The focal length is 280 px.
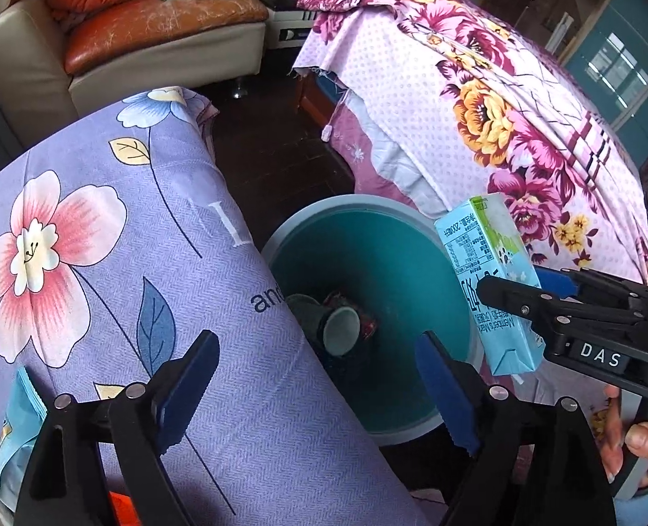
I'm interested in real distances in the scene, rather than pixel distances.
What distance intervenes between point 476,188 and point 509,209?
0.194ft

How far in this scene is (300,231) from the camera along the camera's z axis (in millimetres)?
261

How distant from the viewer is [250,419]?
132 millimetres

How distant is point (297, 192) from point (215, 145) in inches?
12.93

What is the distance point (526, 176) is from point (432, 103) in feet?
0.56

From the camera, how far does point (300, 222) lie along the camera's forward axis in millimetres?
251

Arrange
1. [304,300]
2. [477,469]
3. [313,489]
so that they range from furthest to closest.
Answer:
1. [304,300]
2. [313,489]
3. [477,469]

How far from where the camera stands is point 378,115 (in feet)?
1.37

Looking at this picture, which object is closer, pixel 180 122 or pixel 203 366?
pixel 203 366

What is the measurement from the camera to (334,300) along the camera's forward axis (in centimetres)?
42.6

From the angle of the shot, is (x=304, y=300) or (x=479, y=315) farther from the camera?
(x=304, y=300)

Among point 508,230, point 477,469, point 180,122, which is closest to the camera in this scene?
point 477,469

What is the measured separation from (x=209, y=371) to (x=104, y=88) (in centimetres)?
87.9

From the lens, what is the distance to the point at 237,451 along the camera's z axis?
12.4cm

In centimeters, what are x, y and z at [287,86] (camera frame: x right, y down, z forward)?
(-14.9, -74.3, 101.2)

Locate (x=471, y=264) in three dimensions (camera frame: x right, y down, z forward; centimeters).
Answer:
(9.4, 0.1, 16.3)

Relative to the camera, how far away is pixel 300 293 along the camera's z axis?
38.3cm

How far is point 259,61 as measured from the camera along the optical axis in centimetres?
77.7

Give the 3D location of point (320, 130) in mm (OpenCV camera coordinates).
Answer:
(-7, -357, 699)

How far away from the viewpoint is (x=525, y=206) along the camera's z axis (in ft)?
0.95

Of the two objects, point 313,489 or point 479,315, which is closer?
point 313,489

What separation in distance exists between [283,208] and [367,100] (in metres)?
0.43

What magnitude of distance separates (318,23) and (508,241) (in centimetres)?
58.6
